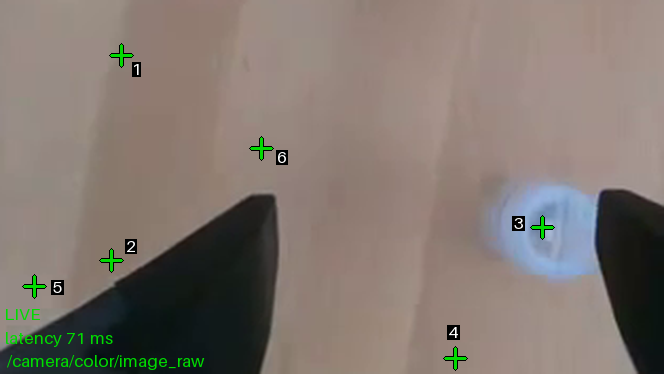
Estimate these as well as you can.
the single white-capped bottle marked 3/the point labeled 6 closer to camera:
the single white-capped bottle marked 3
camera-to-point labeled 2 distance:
0.292 m
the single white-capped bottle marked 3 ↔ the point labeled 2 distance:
0.174 m
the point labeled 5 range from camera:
0.294 m
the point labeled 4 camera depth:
0.288 m
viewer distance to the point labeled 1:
0.290 m
